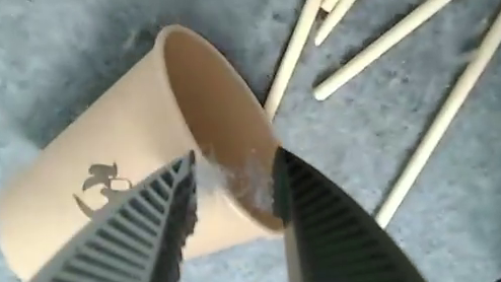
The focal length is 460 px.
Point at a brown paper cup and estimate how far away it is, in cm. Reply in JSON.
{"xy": [147, 126], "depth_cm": 14.0}
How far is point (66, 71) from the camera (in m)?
0.18
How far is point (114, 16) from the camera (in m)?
0.17
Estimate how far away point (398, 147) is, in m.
0.20
